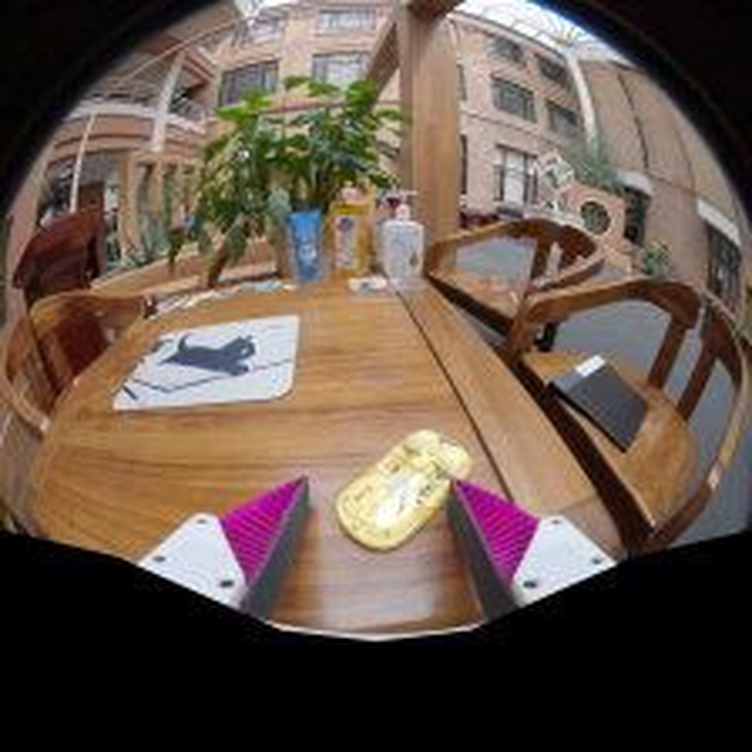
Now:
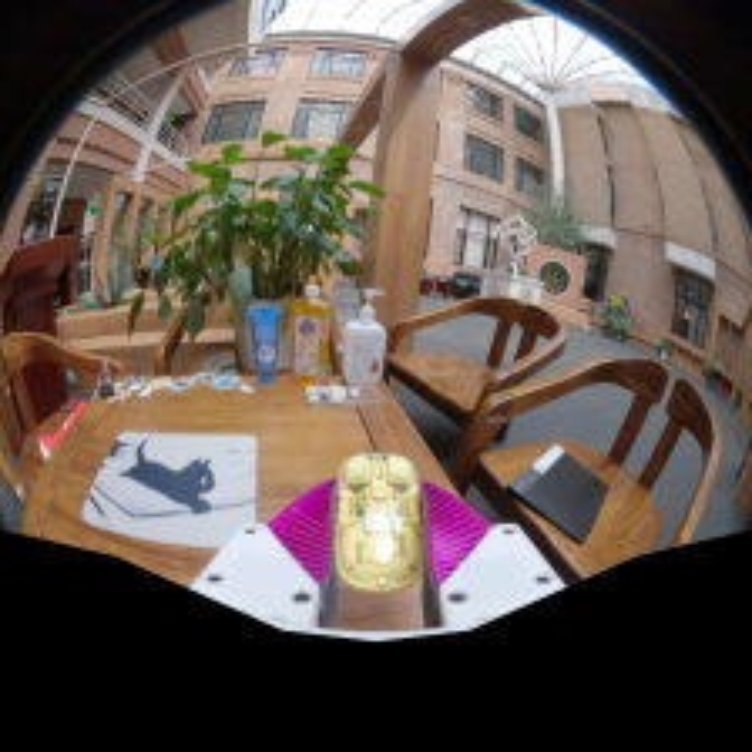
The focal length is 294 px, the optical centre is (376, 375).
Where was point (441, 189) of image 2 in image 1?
[474, 127]
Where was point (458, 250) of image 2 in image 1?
[497, 186]
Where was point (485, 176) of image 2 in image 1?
[517, 115]
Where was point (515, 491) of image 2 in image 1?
[557, 388]
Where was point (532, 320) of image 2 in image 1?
[569, 240]
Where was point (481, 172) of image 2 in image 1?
[513, 112]
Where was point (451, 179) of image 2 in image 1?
[484, 119]
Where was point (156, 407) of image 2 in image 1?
[199, 312]
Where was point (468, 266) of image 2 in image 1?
[508, 202]
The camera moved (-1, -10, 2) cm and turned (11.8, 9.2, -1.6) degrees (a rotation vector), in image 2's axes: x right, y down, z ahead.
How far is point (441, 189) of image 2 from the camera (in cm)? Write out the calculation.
Match in image 1: (474, 127)
Lens distortion: too large to triangulate
Depth: about 608.7 cm
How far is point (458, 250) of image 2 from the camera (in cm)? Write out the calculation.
Match in image 1: (497, 186)
Lens distortion: too large to triangulate
Depth: about 711.6 cm
